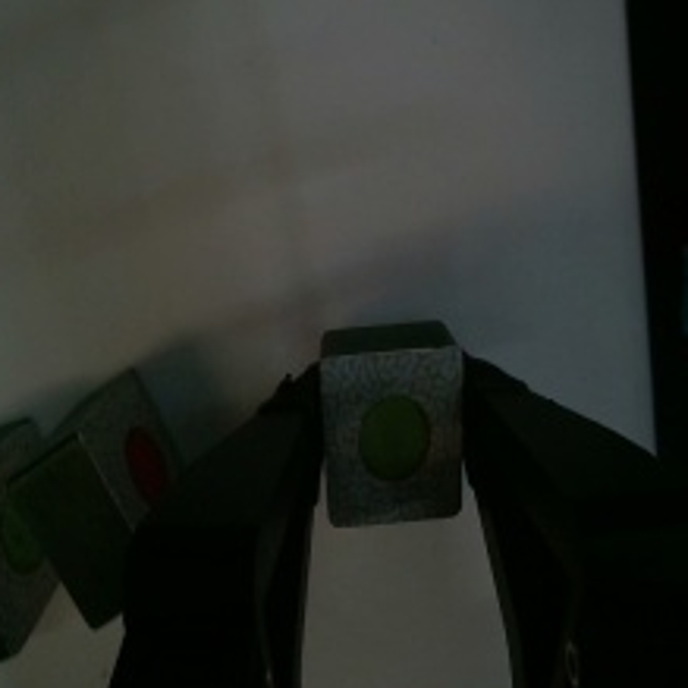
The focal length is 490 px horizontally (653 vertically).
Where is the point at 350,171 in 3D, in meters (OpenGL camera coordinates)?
(0.002, 0.038, -0.144)

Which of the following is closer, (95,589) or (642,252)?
(95,589)

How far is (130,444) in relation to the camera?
139 millimetres

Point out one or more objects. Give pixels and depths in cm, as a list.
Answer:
- white board [274,146]: 14.2 cm

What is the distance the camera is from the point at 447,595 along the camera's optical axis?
177 millimetres

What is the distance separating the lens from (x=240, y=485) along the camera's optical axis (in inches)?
3.34

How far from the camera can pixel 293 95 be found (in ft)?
0.46

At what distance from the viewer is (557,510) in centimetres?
7.8

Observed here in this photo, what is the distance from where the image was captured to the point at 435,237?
5.89 inches

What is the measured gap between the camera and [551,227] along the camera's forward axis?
15.1 cm

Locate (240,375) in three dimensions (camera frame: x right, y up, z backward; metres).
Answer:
(-0.032, -0.007, -0.155)

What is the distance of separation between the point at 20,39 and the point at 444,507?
144 mm

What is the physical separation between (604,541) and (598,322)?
10.4 cm

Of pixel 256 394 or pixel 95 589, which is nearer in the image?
pixel 95 589

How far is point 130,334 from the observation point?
151 millimetres

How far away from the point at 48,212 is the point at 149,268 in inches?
1.16
